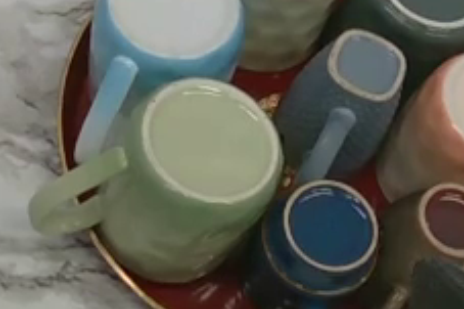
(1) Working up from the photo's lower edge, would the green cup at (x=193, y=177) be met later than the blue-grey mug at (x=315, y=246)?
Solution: yes
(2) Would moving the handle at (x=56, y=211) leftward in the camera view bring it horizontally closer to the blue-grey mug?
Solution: no
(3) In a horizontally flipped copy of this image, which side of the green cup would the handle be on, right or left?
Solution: right
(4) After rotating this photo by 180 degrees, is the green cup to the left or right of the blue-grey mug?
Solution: right
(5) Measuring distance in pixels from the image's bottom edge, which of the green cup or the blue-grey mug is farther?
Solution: the green cup
